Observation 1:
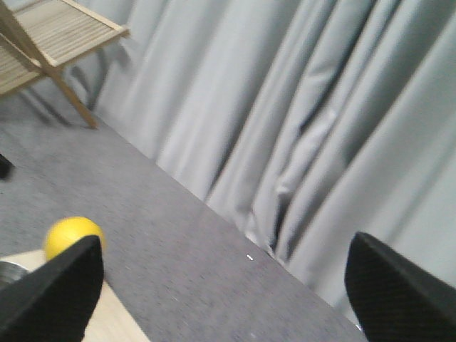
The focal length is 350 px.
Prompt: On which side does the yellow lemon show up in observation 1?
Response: left

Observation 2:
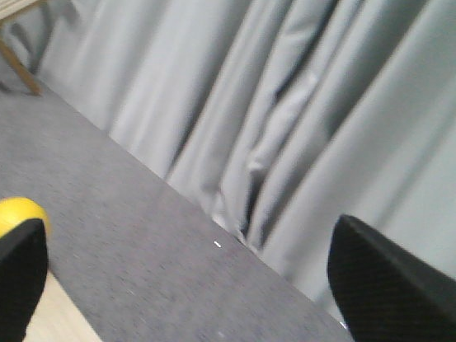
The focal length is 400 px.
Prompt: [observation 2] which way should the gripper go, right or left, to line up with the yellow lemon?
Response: left

